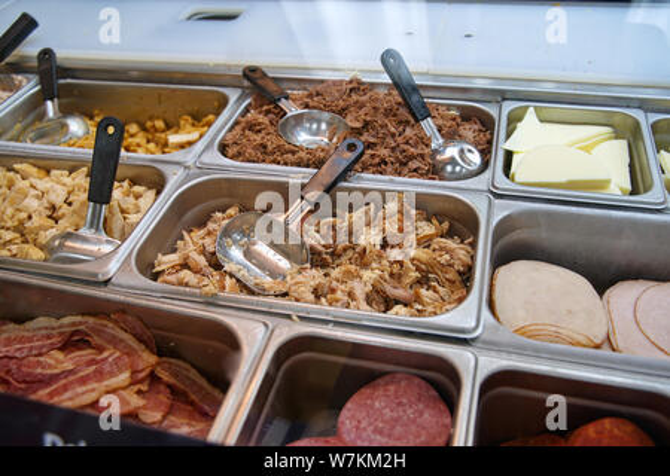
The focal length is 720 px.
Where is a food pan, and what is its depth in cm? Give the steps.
Position in the image: (244, 194)
Opposite edges: (143, 235), (483, 268)
Span in the image = √((483 − 143)² + (268 − 235)²) = 342 px
Real span ≈ 33.3 cm
Distance from the camera = focal length × real span ÷ span in the image = 720 × 33.3 ÷ 342 = 70.1 cm
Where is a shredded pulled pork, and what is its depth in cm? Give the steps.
Position in the image: (344, 267)
Opposite edges: (157, 261), (469, 269)
Span in the image = √((469 − 157)² + (269 − 261)²) = 312 px
Real span ≈ 28.3 cm
Distance from the camera = focal length × real span ÷ span in the image = 720 × 28.3 ÷ 312 = 65.3 cm
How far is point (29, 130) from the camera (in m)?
0.874
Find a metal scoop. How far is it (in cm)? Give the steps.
Position in the image: (289, 243)
Opposite edges: (237, 277), (361, 142)
Span in the image = √((361 − 237)² + (277 − 142)²) = 183 px
Real span ≈ 17.2 cm
Distance from the camera = focal length × real span ÷ span in the image = 720 × 17.2 ÷ 183 = 67.7 cm
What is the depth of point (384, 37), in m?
0.901
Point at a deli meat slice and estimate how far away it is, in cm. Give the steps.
Position in the image: (395, 414)
Opposite edges: (340, 415), (448, 412)
Span in the image = √((448 − 340)² + (415 − 412)²) = 108 px
Real span ≈ 8.4 cm
Distance from the camera = focal length × real span ÷ span in the image = 720 × 8.4 ÷ 108 = 56.0 cm
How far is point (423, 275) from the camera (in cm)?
66.2
